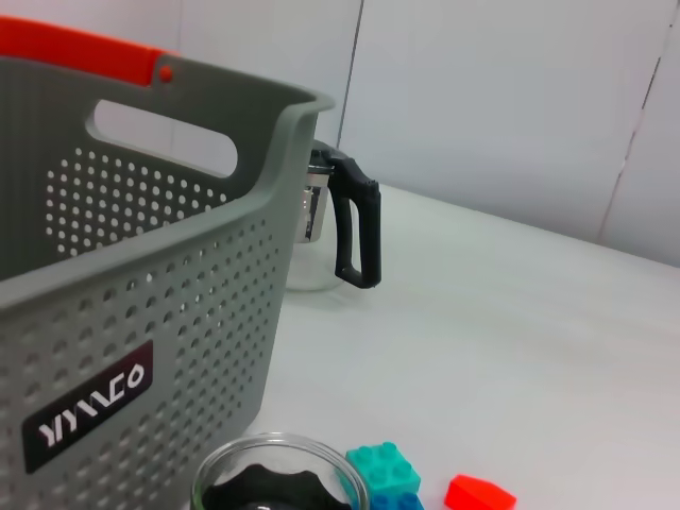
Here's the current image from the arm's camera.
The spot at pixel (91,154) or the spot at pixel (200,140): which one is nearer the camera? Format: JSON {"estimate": "spot at pixel (91,154)"}
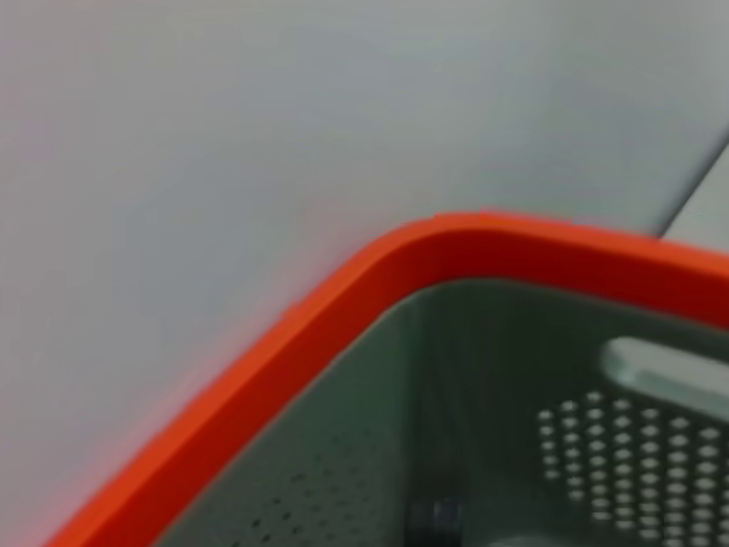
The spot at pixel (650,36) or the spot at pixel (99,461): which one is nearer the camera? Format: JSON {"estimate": "spot at pixel (99,461)"}
